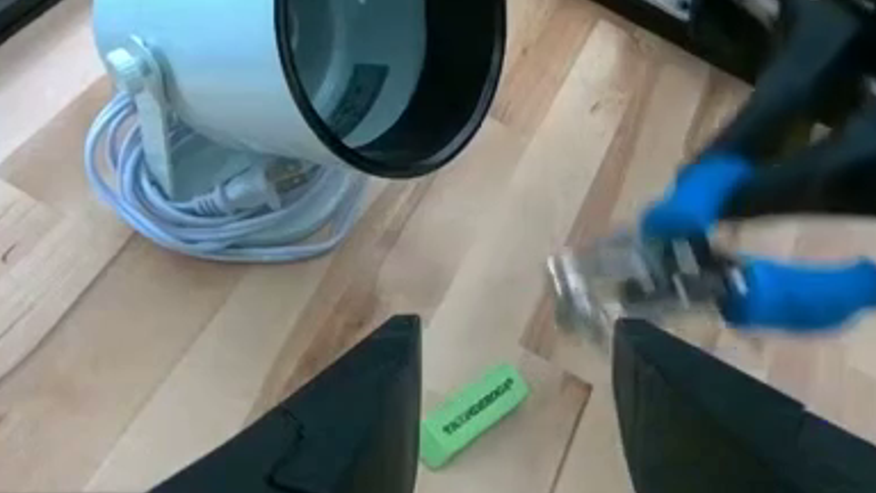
(1) In terms of the image's left and right, which way does the light-green eraser block at (493, 393) go to reach the lamp at (220, 7)?
a: left
b: right
Solution: a
(2) To end up at the lamp at (220, 7), does the light-green eraser block at (493, 393) have to move farther from the camera or closer to it?
a: farther
b: closer
Solution: b
(3) In the image, is the lamp at (220, 7) up or down from the light-green eraser block at (493, 393)?
a: up
b: down
Solution: a
